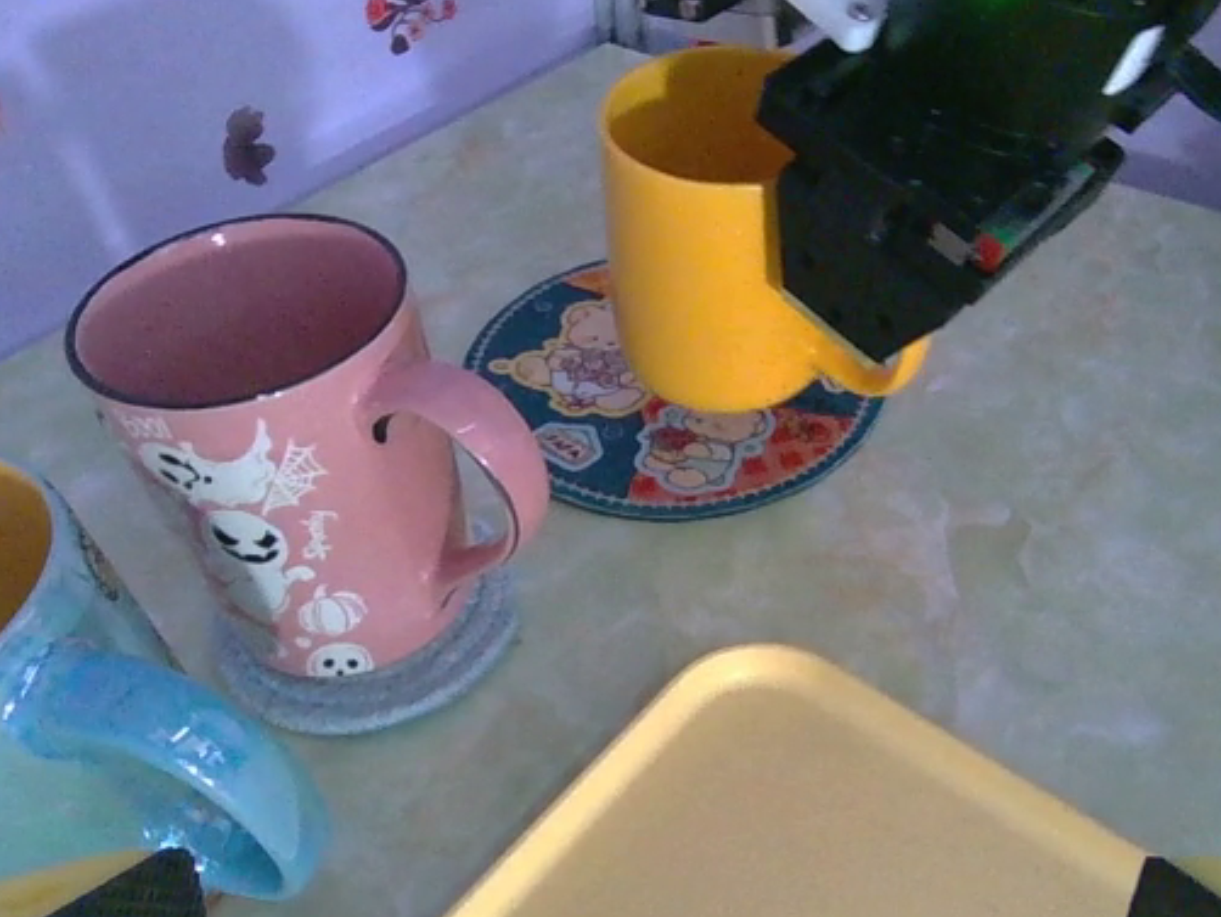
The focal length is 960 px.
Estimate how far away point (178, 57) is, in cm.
48.6
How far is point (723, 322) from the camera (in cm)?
29.7
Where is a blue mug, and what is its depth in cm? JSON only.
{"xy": [18, 667], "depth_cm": 18.1}
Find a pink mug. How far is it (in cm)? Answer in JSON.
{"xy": [276, 451], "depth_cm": 23.1}
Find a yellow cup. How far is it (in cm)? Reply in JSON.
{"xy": [699, 239], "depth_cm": 27.5}
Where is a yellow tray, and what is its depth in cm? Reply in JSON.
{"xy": [796, 889], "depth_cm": 25.9}
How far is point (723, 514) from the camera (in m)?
0.357
